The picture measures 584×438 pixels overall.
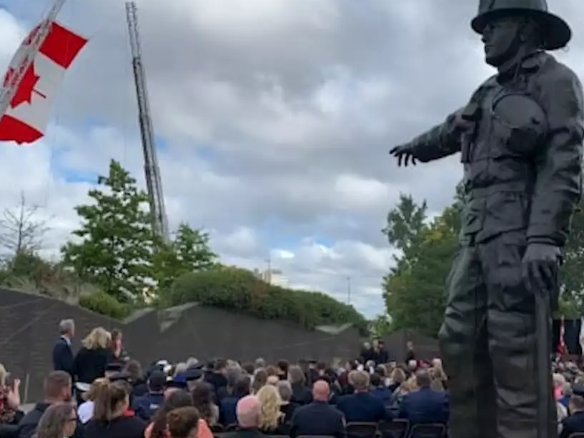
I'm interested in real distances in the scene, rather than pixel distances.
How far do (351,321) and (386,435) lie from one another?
25207mm

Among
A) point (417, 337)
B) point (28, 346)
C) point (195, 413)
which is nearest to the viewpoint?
point (195, 413)

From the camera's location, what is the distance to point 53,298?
19058 millimetres

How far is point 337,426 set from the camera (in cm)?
756

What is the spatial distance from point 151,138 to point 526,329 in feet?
184

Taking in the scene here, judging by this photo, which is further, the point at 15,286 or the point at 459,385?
the point at 15,286

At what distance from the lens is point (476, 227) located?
452cm

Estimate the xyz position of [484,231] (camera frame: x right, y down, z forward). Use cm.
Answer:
(98, 6, 445)

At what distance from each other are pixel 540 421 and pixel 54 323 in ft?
52.8

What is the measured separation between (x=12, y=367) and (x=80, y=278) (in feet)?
41.5

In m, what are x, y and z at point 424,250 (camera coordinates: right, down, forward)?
(7.34, 1.75, 48.87)

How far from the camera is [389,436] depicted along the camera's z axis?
9.00 metres

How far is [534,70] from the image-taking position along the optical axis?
14.8 feet

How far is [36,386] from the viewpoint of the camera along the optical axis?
59.5 ft

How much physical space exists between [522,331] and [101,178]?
99.6 feet

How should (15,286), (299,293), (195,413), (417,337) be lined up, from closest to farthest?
(195,413) → (15,286) → (299,293) → (417,337)

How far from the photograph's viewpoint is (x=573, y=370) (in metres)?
16.5

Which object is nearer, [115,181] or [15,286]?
[15,286]

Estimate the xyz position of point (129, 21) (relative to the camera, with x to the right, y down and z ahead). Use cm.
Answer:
(-1096, -1332, 6090)

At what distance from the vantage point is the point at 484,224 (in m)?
4.47

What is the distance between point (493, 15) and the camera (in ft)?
14.9

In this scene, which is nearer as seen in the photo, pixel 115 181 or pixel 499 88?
pixel 499 88

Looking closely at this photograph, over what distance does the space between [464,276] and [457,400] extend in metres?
0.67
